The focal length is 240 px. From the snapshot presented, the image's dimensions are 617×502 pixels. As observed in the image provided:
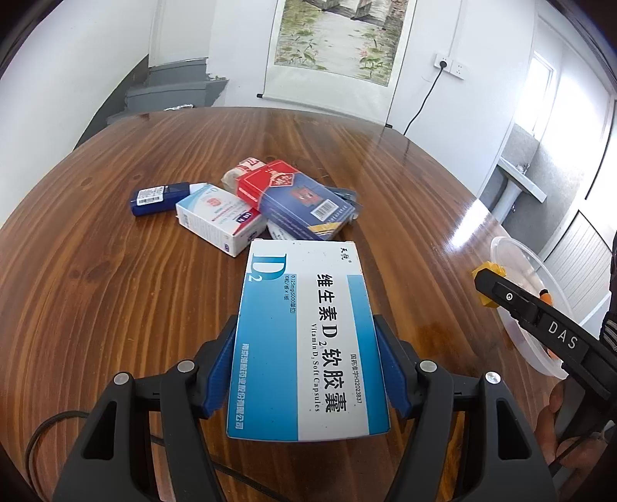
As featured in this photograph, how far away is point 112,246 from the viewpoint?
0.17 metres

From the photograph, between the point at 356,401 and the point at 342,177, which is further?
the point at 342,177

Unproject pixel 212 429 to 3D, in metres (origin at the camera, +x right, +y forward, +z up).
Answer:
(-0.053, 0.102, -0.099)

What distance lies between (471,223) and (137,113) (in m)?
1.99

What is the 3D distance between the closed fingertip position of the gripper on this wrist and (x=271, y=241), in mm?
49

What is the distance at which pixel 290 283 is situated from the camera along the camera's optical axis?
11.9 centimetres

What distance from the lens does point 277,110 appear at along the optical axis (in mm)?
601

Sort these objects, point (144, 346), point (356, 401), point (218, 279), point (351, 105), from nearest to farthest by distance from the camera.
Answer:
point (356, 401) < point (144, 346) < point (218, 279) < point (351, 105)

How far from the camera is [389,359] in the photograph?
8.3 centimetres

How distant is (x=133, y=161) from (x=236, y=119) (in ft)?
0.93

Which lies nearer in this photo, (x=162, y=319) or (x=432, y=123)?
(x=162, y=319)

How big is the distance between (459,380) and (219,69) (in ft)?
5.63

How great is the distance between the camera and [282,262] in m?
0.13

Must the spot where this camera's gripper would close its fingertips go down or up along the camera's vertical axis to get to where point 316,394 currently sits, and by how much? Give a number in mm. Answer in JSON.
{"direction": "down", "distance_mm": 17}

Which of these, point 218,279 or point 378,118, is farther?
point 378,118

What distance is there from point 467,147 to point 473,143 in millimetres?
47

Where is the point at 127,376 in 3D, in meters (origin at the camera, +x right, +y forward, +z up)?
(-0.063, 0.059, -0.042)

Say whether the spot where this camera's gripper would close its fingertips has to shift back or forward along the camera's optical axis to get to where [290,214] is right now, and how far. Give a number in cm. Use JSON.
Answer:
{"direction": "forward", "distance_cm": 4.5}

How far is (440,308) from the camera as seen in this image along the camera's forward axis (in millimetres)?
192

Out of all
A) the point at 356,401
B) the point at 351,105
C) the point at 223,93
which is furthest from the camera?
the point at 223,93

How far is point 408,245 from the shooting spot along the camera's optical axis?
24.8 centimetres

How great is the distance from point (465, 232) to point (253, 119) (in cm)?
52.0

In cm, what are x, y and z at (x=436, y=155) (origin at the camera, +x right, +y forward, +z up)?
(70.0, 103.4, 54.3)

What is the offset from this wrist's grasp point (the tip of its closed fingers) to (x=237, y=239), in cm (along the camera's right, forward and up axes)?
(-5.3, 5.2, 4.9)

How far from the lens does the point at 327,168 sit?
0.35 m

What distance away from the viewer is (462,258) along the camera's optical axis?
0.25 metres

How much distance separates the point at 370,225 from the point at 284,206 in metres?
0.12
